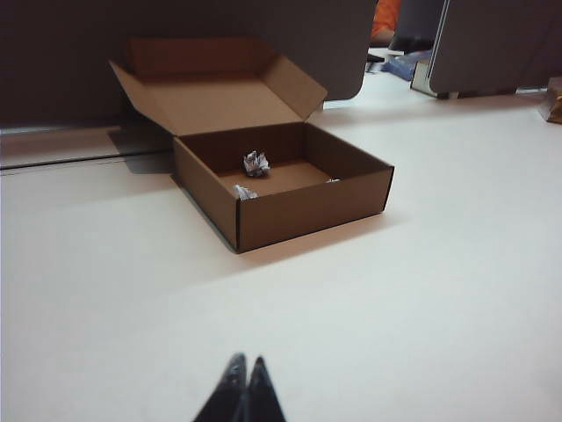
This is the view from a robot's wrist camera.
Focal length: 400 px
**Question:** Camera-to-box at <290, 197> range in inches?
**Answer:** approx. 16.0 in

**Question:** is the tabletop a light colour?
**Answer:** yes, the tabletop is white.

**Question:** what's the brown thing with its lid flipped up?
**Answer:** it's an open cardboard box.

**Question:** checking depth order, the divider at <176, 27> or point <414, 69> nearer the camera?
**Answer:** the divider at <176, 27>

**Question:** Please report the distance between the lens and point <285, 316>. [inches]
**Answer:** approx. 13.2 in

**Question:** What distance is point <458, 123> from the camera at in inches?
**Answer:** approx. 33.5 in

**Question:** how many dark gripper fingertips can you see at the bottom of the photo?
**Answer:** there are two dark fingertips at the bottom.

